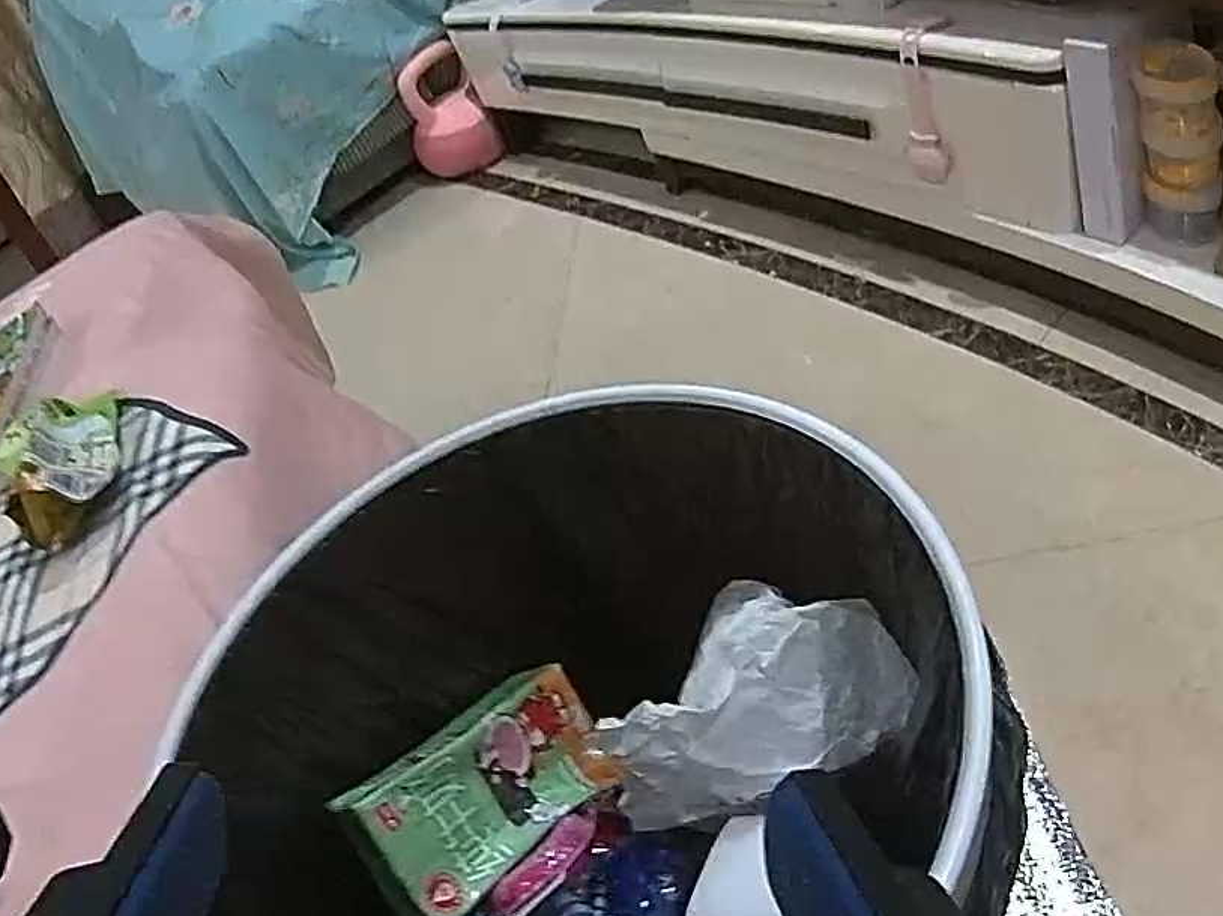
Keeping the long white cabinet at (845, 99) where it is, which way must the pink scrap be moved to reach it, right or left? right
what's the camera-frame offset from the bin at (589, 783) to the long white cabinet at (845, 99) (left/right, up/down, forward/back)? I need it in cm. right by 36.7 cm, up by 56.2 cm and forward by 61.8 cm
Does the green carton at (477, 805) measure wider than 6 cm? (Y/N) N
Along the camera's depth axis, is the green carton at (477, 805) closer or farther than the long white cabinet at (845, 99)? closer
